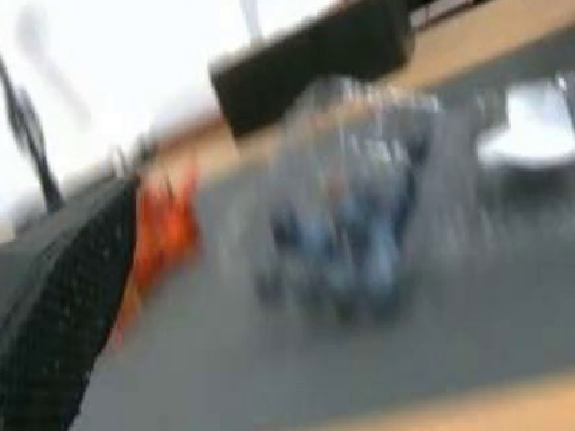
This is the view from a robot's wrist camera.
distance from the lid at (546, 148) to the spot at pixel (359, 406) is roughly 15.7 cm
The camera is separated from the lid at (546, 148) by 35.0 cm.
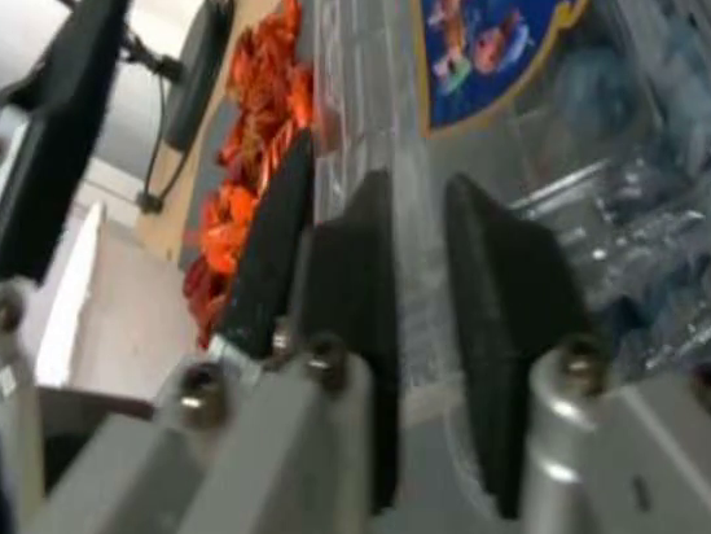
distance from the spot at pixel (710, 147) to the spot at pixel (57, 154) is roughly 14.1 cm
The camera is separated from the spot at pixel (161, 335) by 41.9 cm.
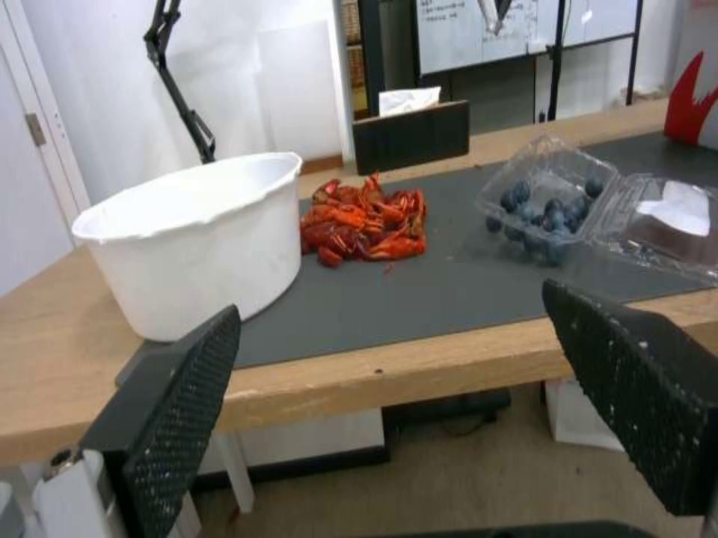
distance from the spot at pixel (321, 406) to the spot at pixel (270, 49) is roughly 69.8 cm
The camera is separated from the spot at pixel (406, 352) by 28.7 cm.
